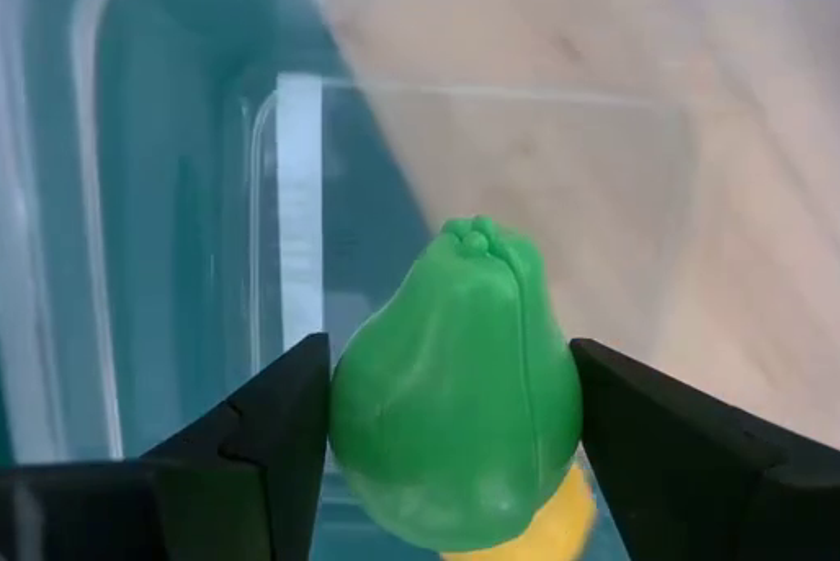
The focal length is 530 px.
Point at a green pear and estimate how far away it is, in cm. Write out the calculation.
Location: (458, 381)
Edge pixels: (371, 515), (548, 299)
Size in the image = √((548 − 371)² + (515 − 299)²) = 279 px
True size ≈ 4.7 cm
Depth = focal length × true size / size in the image = 530 × 4.7 / 279 = 8.9 cm
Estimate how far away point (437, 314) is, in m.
0.084
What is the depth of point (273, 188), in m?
0.151
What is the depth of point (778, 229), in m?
0.153
